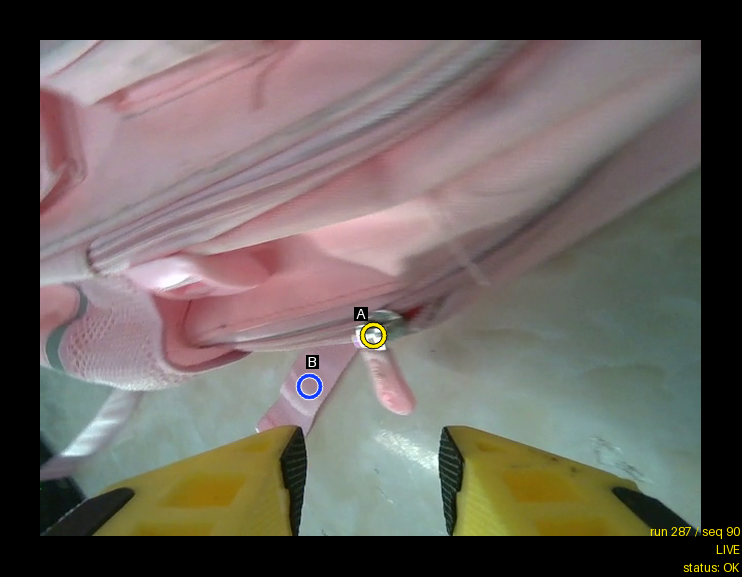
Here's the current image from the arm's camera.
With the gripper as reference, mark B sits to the left.
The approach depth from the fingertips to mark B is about 3.6 inches.
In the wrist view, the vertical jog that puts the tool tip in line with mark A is 0.3 inches up.
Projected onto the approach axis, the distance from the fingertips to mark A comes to 1.4 inches.
